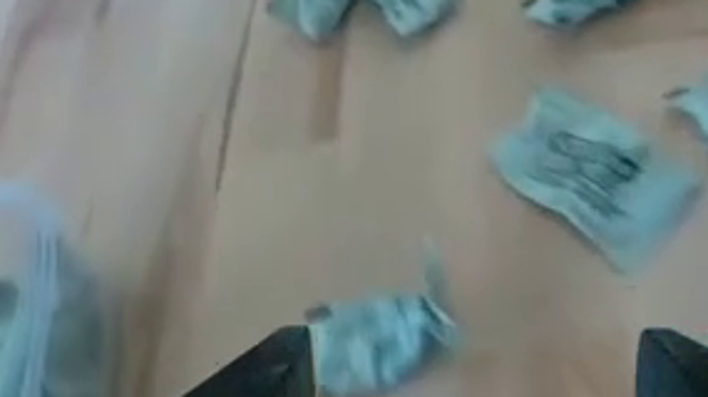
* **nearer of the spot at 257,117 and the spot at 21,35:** the spot at 257,117
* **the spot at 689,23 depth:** 0.23 meters
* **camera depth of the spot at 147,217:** 0.29 meters
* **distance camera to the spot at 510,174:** 0.23 meters
